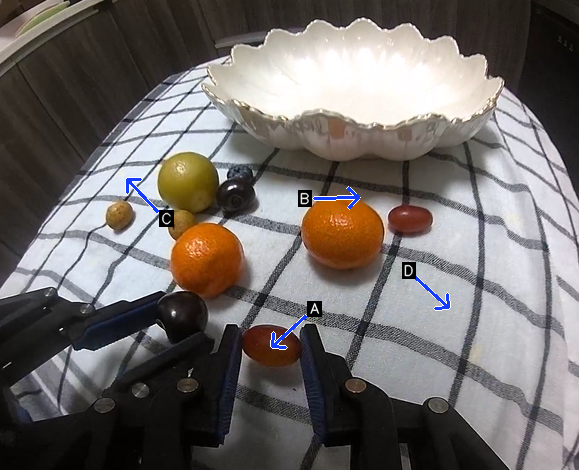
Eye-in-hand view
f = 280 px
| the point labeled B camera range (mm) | 198 |
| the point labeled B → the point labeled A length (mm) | 128 |
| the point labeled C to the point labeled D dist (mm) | 310 |
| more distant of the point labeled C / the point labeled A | point labeled C |
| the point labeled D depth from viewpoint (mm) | 138 |
